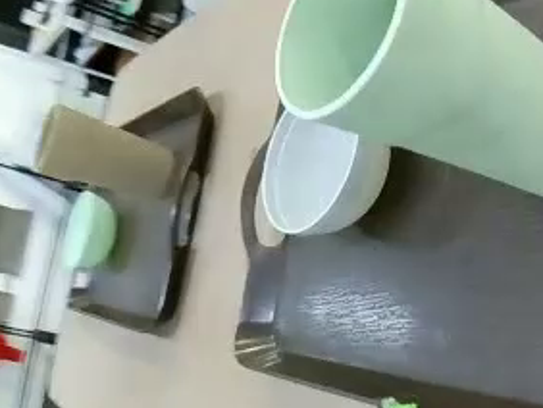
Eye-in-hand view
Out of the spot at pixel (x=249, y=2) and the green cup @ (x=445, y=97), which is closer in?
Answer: green cup @ (x=445, y=97)
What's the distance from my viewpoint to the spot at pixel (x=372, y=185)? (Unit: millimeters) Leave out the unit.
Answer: 445
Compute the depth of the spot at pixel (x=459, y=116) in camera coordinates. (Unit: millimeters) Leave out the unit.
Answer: 275
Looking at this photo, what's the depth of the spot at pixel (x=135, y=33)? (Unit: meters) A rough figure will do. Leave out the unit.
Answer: 3.31
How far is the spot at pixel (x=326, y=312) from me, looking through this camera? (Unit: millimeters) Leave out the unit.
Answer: 507
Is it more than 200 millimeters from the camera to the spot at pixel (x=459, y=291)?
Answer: yes
